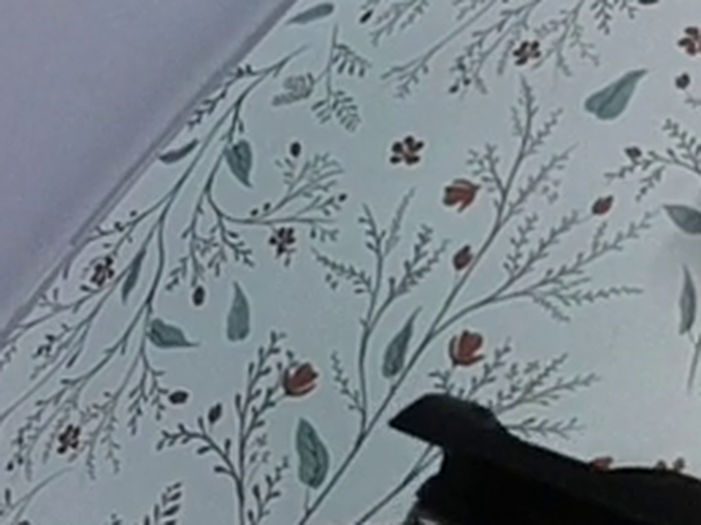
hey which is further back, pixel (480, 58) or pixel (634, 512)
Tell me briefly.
pixel (480, 58)
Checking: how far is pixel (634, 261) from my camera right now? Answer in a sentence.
Pixel (634, 261) sits about 34.6 cm away.
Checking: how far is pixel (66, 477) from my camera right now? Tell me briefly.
Looks like 41.9 cm.
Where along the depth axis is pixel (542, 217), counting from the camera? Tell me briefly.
Around 37.4 cm.
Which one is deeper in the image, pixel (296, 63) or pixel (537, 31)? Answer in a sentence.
Pixel (296, 63) is further away.
